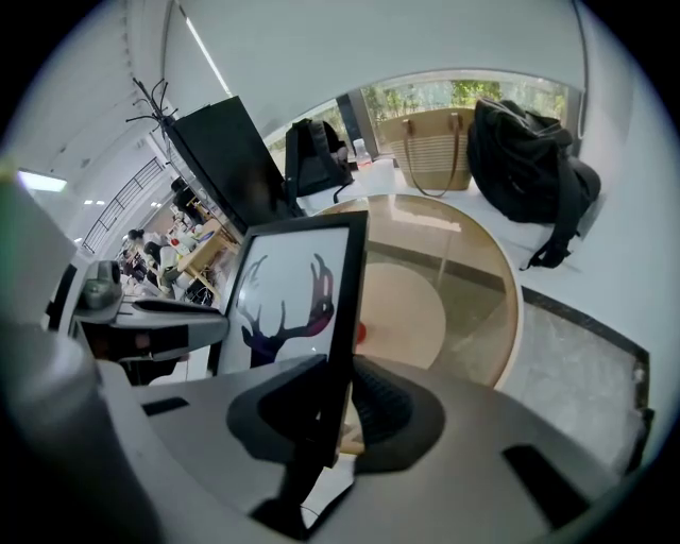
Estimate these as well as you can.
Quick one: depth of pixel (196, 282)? 121.8 centimetres
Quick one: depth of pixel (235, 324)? 13.9 centimetres
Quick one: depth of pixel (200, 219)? 180.8 centimetres
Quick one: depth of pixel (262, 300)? 13.9 centimetres
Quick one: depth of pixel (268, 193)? 79.2 centimetres
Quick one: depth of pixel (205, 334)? 11.3 centimetres
